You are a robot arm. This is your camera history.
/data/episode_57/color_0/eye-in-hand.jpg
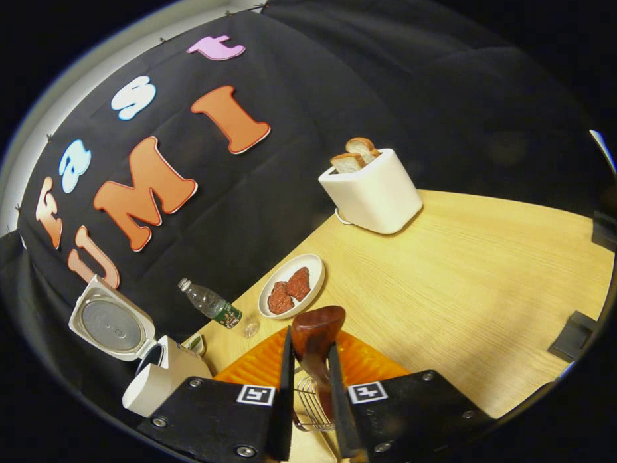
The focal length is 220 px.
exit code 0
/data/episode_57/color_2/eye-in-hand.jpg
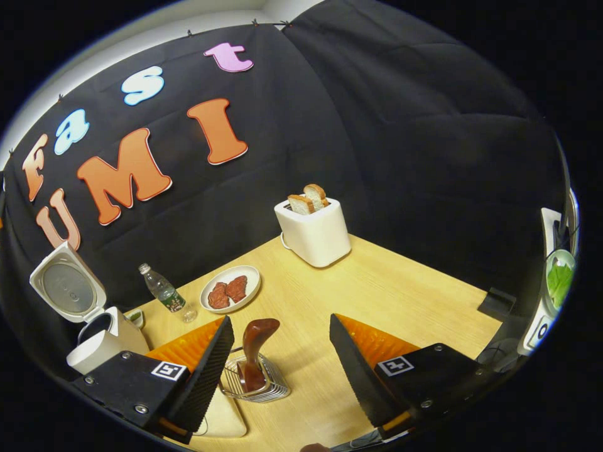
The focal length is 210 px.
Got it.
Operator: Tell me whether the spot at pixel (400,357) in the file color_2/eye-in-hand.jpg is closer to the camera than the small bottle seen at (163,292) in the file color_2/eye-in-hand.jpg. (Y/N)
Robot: Y.
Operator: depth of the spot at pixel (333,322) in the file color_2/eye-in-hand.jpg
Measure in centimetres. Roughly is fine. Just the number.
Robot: 14
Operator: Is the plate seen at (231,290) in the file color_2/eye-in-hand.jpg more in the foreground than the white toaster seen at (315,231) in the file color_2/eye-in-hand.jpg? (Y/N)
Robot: N.
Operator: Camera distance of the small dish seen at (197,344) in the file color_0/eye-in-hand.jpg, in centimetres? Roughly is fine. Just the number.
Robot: 54
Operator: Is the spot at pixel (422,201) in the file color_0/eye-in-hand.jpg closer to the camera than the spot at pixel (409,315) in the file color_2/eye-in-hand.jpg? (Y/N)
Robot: N.
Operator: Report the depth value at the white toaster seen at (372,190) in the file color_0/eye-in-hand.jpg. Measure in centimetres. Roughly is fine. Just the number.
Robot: 35
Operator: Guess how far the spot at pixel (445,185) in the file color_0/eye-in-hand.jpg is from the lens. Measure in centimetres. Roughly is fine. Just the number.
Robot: 72
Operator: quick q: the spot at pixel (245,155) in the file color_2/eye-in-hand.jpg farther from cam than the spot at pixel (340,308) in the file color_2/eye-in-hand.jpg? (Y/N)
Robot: Y.
